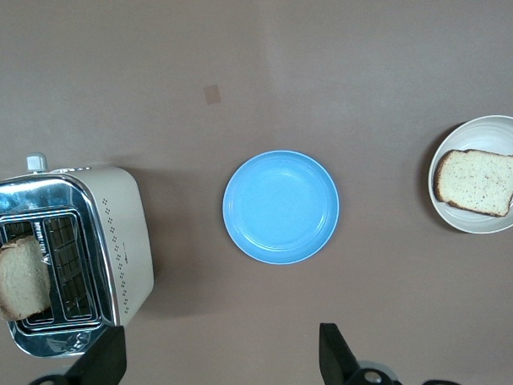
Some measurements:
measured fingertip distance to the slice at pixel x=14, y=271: 36 cm
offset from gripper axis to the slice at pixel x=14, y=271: 28 cm left; 4 cm down
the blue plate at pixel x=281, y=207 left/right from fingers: 7 cm right
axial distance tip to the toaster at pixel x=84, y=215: 25 cm
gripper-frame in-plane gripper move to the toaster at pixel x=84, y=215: 19 cm left; 3 cm up
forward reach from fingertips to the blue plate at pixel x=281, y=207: 42 cm
